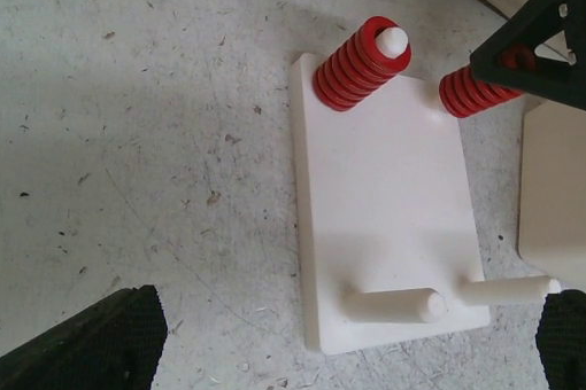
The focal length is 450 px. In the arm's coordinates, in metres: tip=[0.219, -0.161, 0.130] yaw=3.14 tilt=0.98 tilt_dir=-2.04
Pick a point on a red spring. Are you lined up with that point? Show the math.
Red spring: pixel (357, 68)
Going straight down, the gripper lands at: (196, 328)
Offset right in the image ≈ 0.046 m
Offset up in the image ≈ 0.116 m
Image right, in the arm's axes = (cos(yaw), sin(yaw)) = (cos(3.14), sin(3.14)) = (-1.000, 0.002)
Image up, in the arm's axes = (-sin(yaw), cos(yaw)) = (-0.002, -1.000)
Move = offset right × image right + offset up × image up = 0.046 × (-1.000, 0.002) + 0.116 × (-0.002, -1.000) = (-0.046, -0.116) m
New position = tip + move = (0.219, -0.161) + (-0.046, -0.116) = (0.173, -0.277) m
Length of the move = √((-0.046)² + (-0.116)²) = 0.125 m
Lined up (within 0.02 m)? 0.125 ≥ 0.02, so no
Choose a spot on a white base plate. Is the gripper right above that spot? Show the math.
White base plate: pixel (385, 211)
Going straight down, the gripper lands at: (196, 328)
Offset right in the image ≈ 0.092 m
Offset up in the image ≈ 0.063 m
Image right, in the arm's axes = (cos(yaw), sin(yaw)) = (cos(3.14), sin(3.14)) = (-1.000, 0.002)
Image up, in the arm's axes = (-sin(yaw), cos(yaw)) = (-0.002, -1.000)
Move = offset right × image right + offset up × image up = 0.092 × (-1.000, 0.002) + 0.063 × (-0.002, -1.000) = (-0.092, -0.063) m
New position = tip + move = (0.219, -0.161) + (-0.092, -0.063) = (0.127, -0.224) m
Length of the move = √((-0.092)² + (-0.063)²) = 0.112 m
Lined up (within 0.02 m)? 0.112 ≥ 0.02, so no
